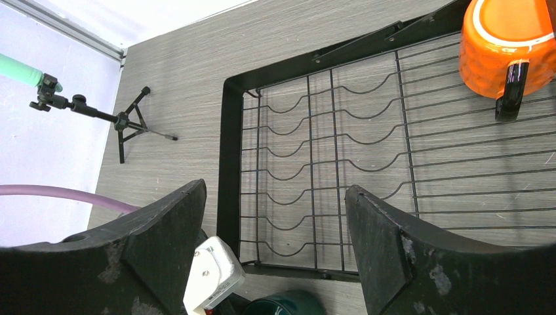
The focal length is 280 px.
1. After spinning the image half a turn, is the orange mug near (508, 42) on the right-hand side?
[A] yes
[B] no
[B] no
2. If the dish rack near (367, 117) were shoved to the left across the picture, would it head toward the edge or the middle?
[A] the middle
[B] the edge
[A] the middle
